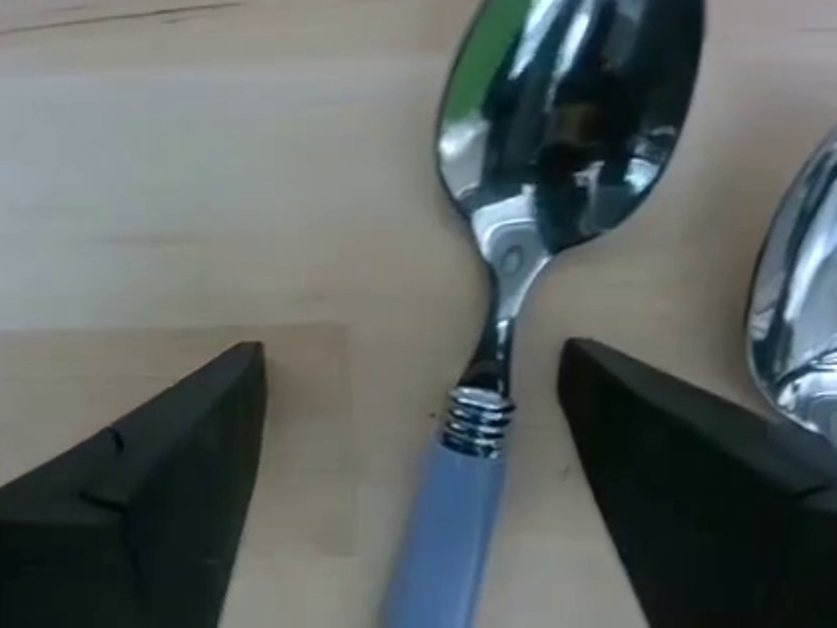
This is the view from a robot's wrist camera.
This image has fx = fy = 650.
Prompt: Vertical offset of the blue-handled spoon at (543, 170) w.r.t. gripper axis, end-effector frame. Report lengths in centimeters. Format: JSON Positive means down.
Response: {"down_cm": -3.5}

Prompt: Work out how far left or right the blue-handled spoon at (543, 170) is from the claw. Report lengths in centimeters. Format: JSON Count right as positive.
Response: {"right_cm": 1.6}

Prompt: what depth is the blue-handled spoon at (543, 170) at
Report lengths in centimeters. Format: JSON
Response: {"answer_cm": 9.9}

